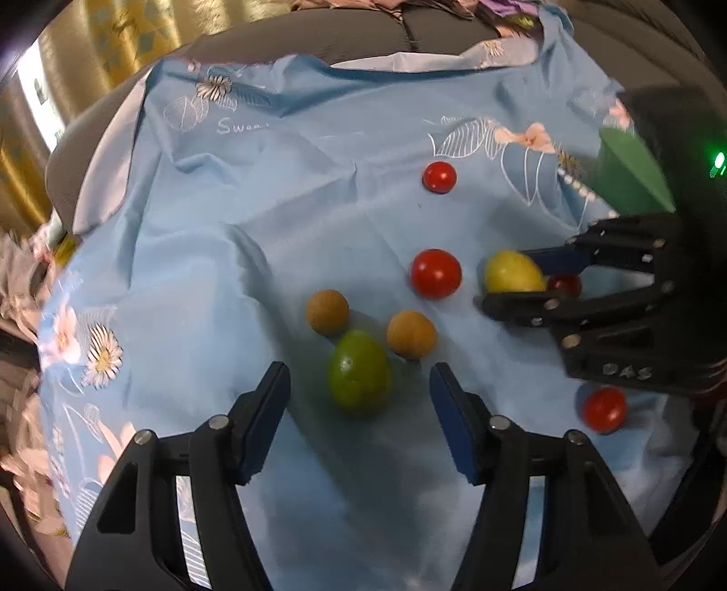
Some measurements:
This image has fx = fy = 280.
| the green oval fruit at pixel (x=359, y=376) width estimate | 2.9 cm |
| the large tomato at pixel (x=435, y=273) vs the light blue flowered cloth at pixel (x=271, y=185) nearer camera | the large tomato |
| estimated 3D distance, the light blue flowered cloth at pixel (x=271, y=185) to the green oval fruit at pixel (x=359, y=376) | 16.3 cm |
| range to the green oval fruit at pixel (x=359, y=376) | 12.4 cm |
